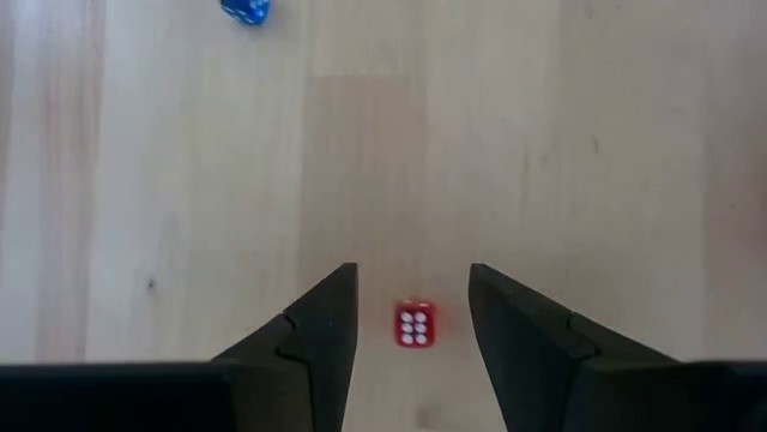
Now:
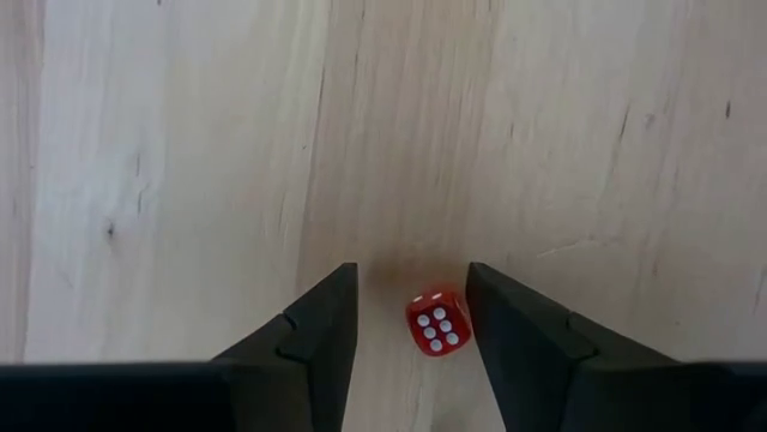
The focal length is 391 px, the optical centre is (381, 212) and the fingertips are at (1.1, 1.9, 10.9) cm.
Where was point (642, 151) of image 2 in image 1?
[543, 182]
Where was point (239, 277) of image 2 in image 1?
[251, 307]
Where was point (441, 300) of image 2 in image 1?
[419, 305]
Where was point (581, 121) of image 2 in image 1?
[495, 166]
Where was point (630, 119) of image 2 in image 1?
[530, 160]
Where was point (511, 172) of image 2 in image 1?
[450, 205]
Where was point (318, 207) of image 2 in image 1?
[309, 244]
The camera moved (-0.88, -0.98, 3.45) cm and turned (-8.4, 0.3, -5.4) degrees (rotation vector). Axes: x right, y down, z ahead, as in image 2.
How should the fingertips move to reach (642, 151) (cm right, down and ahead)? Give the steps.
Match in image 1: (543, 182)
Lens distortion: small
With the camera's turn undone = (543, 182) rotated by (8.4, -0.3, 5.4) degrees = (549, 139)
Parallax in x = 549 - 642 = -93 px
Pixels from centre = 549 - 381 = 168 px
Depth = (focal length * move right - pixels from centre * move ahead) / parallax = (391 * (-0.88) - 168 * 3.45) / (-93) = (-344.08 - 579.6) / (-93) = -923.68 / (-93) = 9.9 cm
Right of the camera = (x - centre x) * depth / focal length = (642 - 381) * 9.9 / 391 = 6.6 cm
Down from the camera = (y - centre y) * depth / focal length = (151 - 212) * 9.9 / 391 = -1.5 cm
Offset = (right, down, depth) - fingertips = (6.6, -1.5, 9.9) - (1.1, 1.9, 10.9) = (5.5, -3.4, -1.0) cm
Would closing now pinch that exact spot? no
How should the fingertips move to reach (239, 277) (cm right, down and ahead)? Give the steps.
Match in image 1: (251, 307)
Lens distortion: small
With the camera's turn undone = (251, 307) rotated by (8.4, -0.3, 5.4) degrees = (246, 236)
Parallax in y = 236 - 277 = -41 px
Pixels from centre = 236 - 212 = 24 px
Depth = (focal length * move down - pixels from centre * move ahead) / parallax = (391 * (-0.98) - 24 * 3.45) / (-41) = (-383.18 - 82.8) / (-41) = -465.98 / (-41) = 11.4 cm
Right of the camera = (x - centre x) * depth / focal length = (239 - 381) * 11.4 / 391 = -4.1 cm
Down from the camera = (y - centre y) * depth / focal length = (277 - 212) * 11.4 / 391 = 1.9 cm
Offset = (right, down, depth) - fingertips = (-4.1, 1.9, 11.4) - (1.1, 1.9, 10.9) = (-5.2, 0.0, 0.5) cm
Would closing now pinch that exact spot? no
